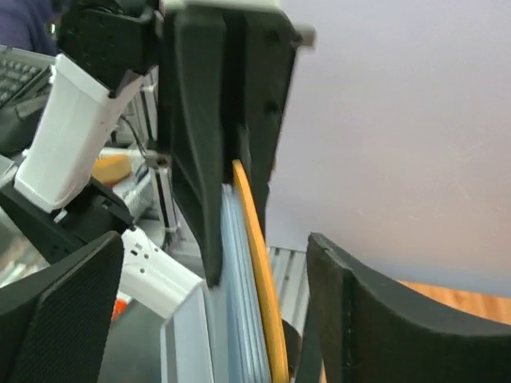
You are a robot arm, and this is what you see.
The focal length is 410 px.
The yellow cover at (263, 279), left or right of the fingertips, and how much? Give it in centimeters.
right 1.7 cm
